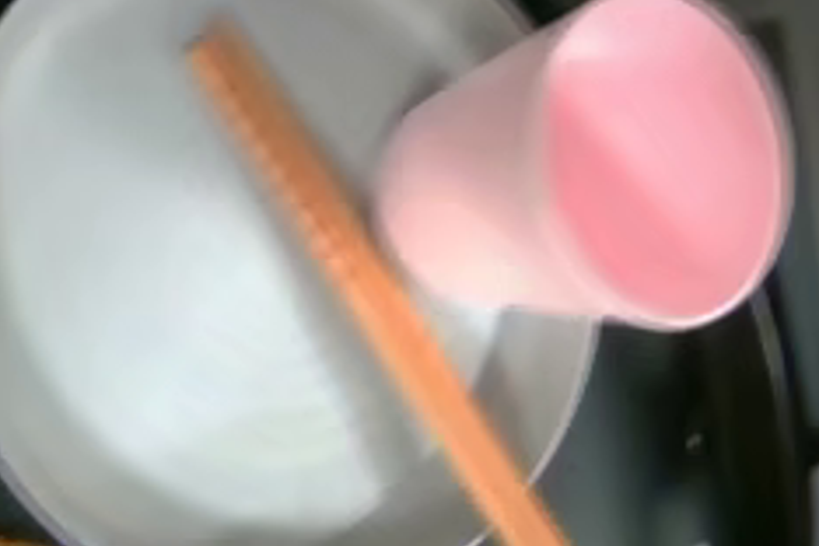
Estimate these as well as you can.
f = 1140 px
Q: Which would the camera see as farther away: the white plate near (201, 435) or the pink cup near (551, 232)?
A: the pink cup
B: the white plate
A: B
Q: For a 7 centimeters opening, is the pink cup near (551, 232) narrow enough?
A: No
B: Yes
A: A
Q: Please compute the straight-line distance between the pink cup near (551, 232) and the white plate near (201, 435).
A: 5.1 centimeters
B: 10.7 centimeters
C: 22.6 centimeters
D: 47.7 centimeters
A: B
